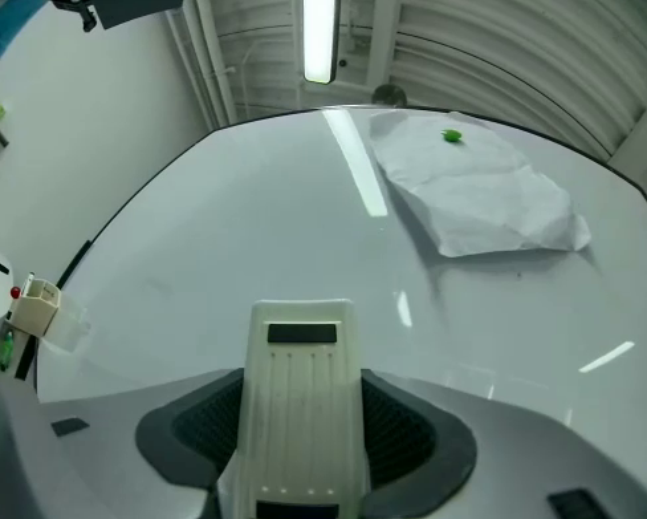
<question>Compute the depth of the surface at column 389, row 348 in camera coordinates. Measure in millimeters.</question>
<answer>About 109 millimeters.</answer>
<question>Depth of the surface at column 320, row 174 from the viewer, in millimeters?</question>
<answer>About 236 millimeters.</answer>
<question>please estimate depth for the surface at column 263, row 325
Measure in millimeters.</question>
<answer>About 91 millimeters.</answer>
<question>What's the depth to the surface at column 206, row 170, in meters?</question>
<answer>About 0.356 meters.</answer>
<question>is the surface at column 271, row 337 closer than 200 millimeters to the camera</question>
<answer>Yes.</answer>
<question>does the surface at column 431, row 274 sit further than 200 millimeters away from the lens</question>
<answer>No.</answer>
